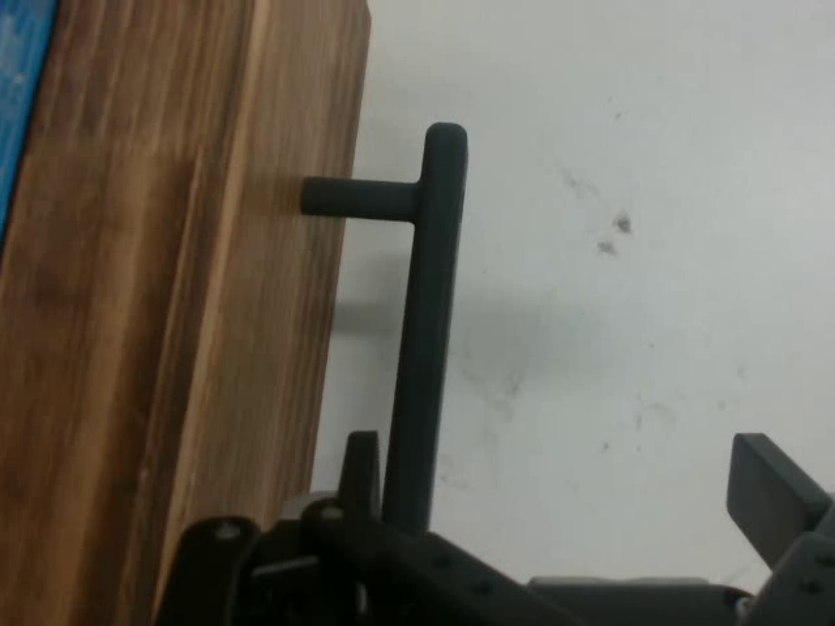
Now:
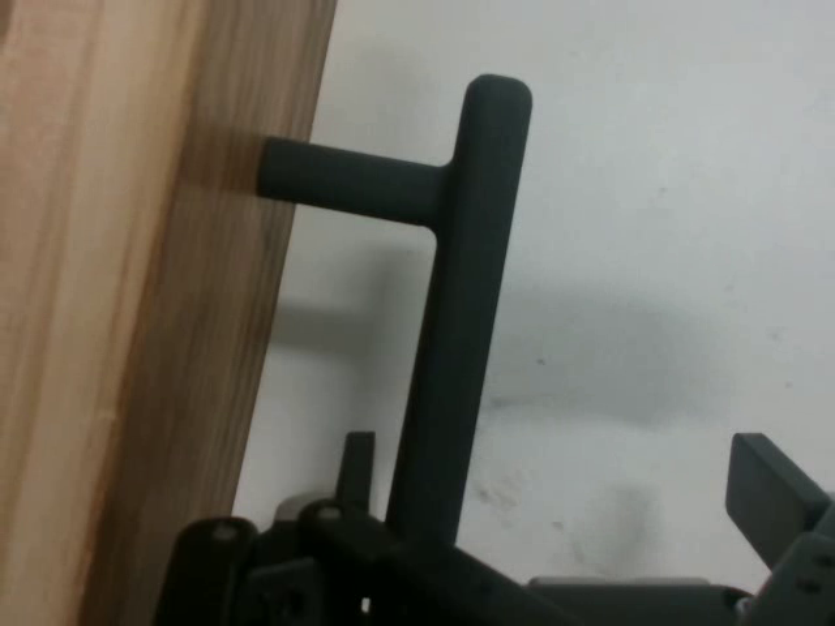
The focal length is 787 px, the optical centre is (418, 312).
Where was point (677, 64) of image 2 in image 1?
out of view
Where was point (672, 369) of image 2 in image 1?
out of view
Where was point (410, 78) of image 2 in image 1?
out of view
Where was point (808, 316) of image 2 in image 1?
out of view
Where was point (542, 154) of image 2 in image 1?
out of view
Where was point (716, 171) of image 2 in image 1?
out of view
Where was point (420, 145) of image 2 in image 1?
out of view
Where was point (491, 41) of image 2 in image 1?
out of view
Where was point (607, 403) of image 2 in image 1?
out of view
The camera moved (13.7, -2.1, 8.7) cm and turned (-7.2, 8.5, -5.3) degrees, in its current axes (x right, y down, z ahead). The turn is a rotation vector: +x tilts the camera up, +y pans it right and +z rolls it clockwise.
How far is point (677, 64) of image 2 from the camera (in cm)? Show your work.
Same point in image 1: out of view, so can't triangulate
Depth ≈ 25.6 cm
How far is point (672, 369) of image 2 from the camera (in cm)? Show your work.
Same point in image 1: out of view, so can't triangulate
Depth ≈ 24.5 cm
